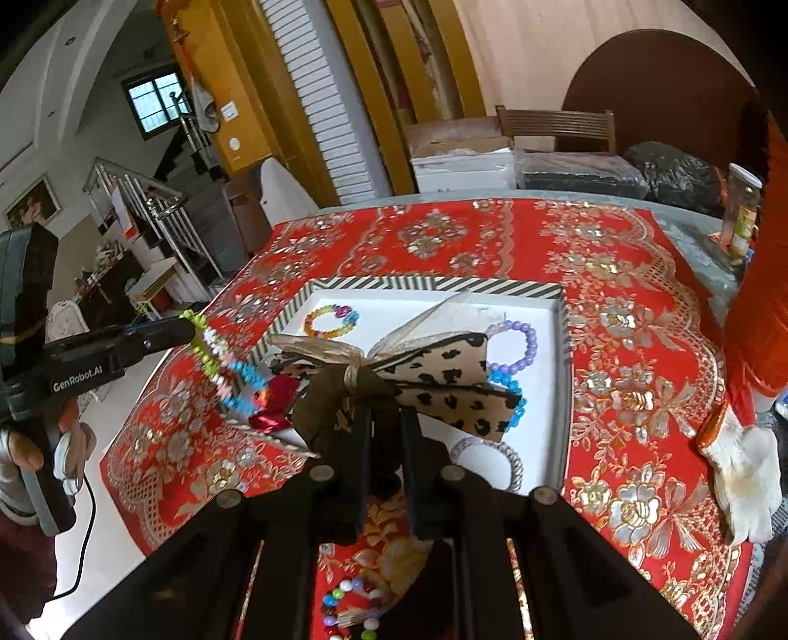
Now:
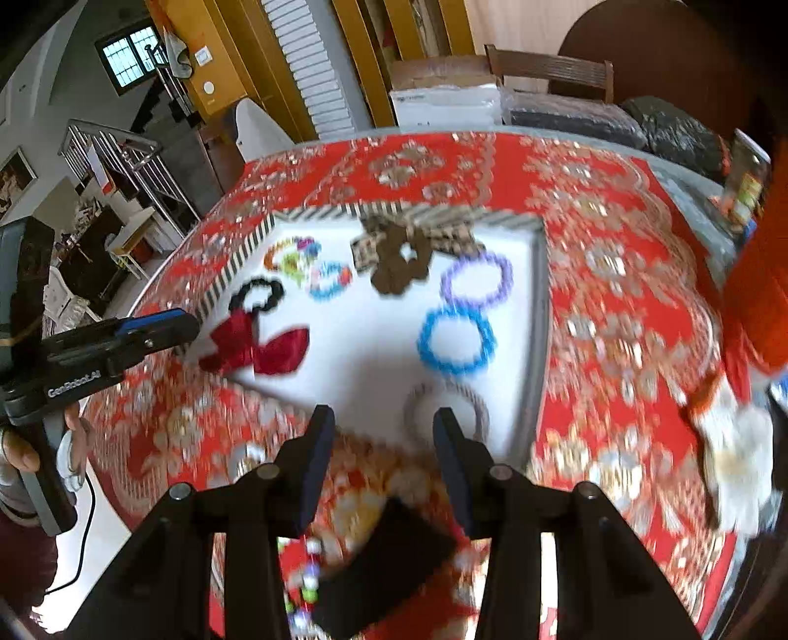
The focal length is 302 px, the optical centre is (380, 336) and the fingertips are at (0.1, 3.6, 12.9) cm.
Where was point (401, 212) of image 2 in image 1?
[433, 283]
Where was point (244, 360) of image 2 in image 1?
[290, 421]
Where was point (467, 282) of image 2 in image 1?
[496, 350]
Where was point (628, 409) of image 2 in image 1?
[643, 449]
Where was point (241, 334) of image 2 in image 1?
[287, 396]
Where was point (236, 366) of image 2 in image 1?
[283, 426]
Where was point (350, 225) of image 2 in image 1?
[386, 295]
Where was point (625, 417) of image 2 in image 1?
[641, 456]
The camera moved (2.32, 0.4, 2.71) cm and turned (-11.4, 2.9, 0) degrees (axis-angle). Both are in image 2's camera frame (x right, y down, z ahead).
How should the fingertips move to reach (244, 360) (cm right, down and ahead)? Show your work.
Same point in image 1: (290, 421)
Lens distortion: too large to triangulate
Depth ~ 24.7 cm
Right of the camera ~ -12.0 cm
Down from the camera ~ 2.0 cm
Offset = (right, down, depth) - fingertips = (-12.0, 2.0, 24.7) - (0.1, 3.6, 12.9) = (-12.1, -1.6, 11.8) cm
Would closing now pinch that exact spot? no
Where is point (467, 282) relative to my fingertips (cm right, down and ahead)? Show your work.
Same point in image 1: (496, 350)
Lens distortion: too large to triangulate
Depth ~ 25.9 cm
Right of the camera ~ 7.7 cm
Down from the camera ~ -4.9 cm
Offset = (right, down, depth) - fingertips = (7.7, -4.9, 25.9) - (0.1, 3.6, 12.9) = (7.6, -8.5, 13.0) cm
Would closing now pinch that exact spot? no
